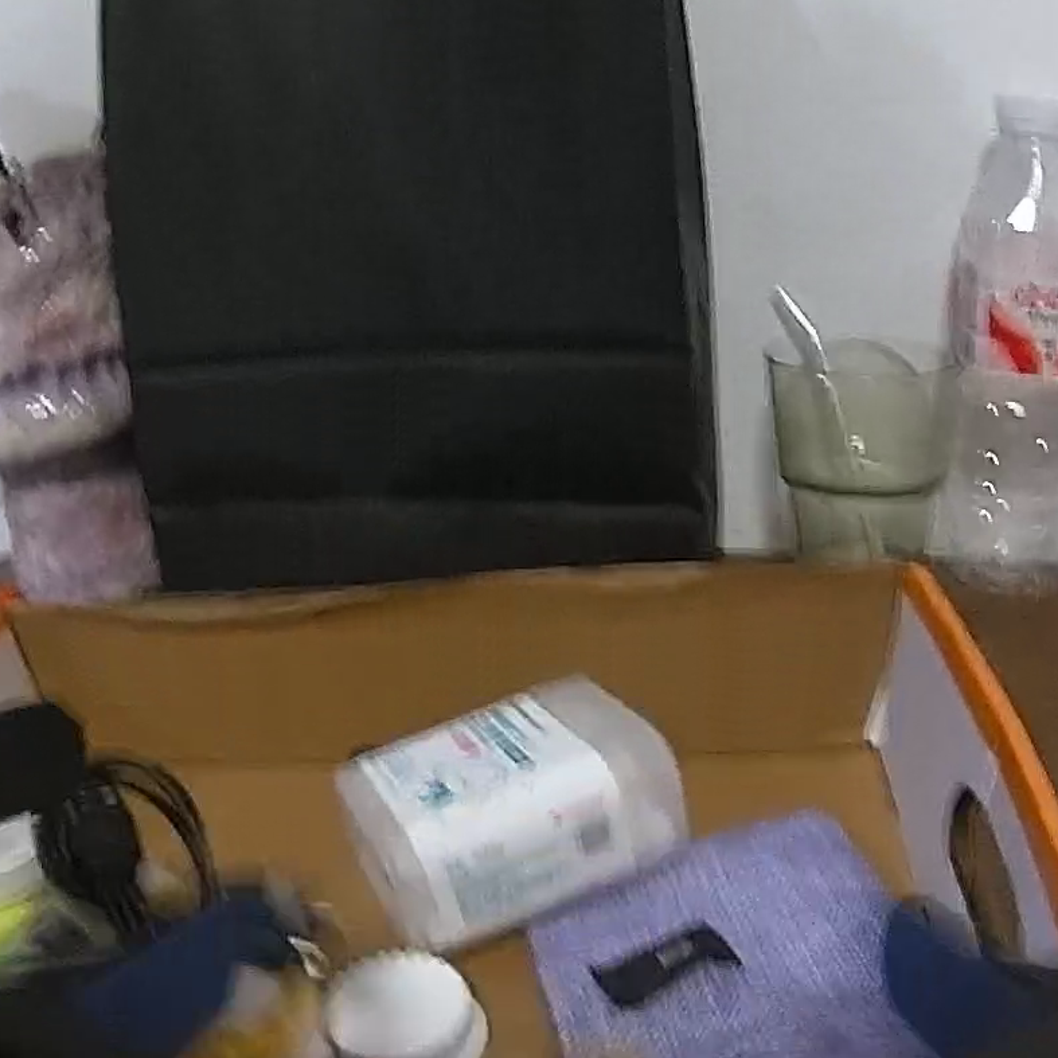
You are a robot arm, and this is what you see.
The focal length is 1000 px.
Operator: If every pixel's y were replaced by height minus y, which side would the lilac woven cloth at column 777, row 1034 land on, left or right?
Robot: Right
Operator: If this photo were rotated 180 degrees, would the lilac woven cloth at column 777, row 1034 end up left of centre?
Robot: Yes
